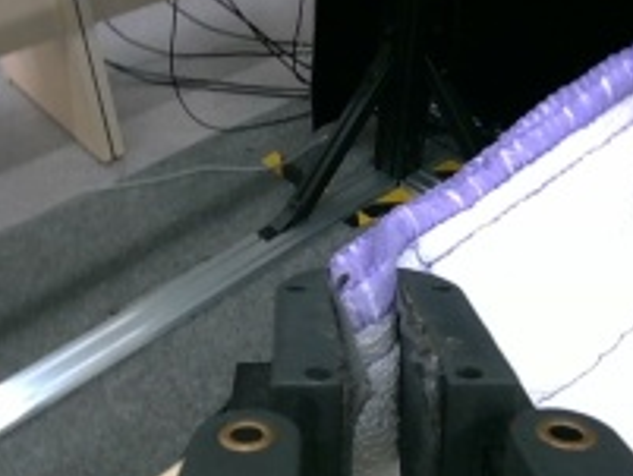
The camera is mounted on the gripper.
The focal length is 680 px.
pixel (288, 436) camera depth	2.6 in
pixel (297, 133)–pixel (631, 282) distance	61.1 in
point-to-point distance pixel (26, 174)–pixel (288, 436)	62.7 in
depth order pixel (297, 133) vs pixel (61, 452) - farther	Pixel (297, 133)
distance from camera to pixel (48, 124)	65.2 in
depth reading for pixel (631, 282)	4.4 in
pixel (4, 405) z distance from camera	41.8 in
